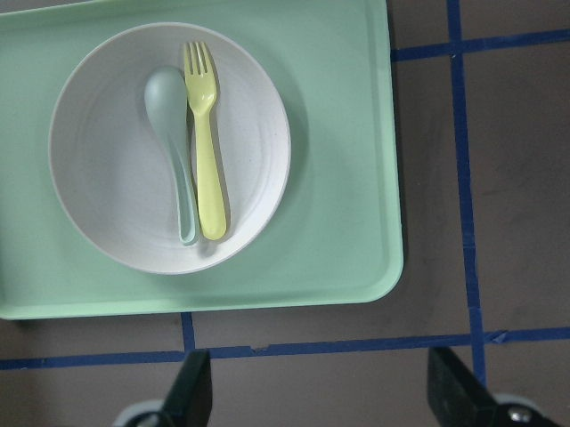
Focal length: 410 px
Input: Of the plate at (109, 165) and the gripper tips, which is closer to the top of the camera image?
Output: the plate at (109, 165)
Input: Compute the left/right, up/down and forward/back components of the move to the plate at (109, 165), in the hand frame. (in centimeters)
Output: 16.6 left; 8.0 up; 20.2 forward
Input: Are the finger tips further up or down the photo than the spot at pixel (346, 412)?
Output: up
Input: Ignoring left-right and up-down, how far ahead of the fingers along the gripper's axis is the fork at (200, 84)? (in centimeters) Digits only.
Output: 19.2
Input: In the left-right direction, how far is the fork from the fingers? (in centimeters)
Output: 8.4 left
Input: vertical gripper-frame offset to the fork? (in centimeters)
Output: 14.5 up
